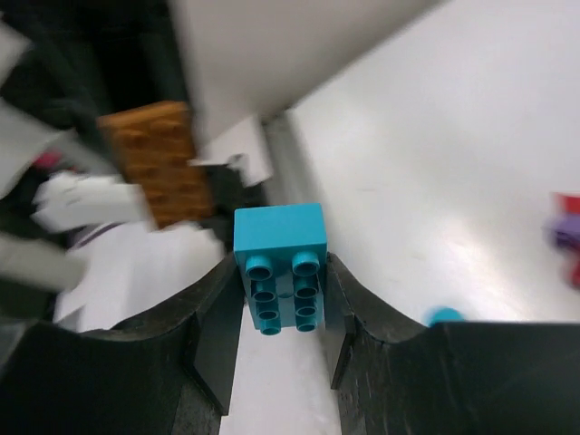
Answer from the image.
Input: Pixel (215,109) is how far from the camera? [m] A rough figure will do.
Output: 0.72 metres
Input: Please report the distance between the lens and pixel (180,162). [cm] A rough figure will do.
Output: 17 centimetres
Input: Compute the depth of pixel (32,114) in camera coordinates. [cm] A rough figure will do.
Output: 31 centimetres
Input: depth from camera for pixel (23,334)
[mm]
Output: 34 millimetres
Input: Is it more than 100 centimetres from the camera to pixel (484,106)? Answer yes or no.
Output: no
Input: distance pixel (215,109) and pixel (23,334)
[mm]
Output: 738 millimetres
